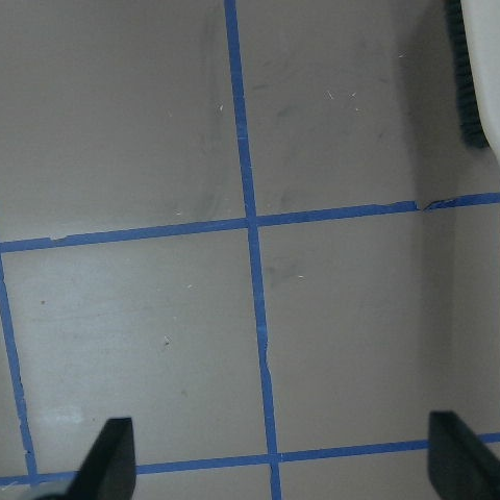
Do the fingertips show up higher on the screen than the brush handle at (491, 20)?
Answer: No.
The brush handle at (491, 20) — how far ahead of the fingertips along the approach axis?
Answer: Around 9.4in forward.
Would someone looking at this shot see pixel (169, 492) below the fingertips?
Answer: Yes.
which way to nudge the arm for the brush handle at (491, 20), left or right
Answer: Right, that's it.
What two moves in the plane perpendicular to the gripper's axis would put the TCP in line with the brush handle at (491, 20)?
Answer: Go 7.0in right and 8.4in up.
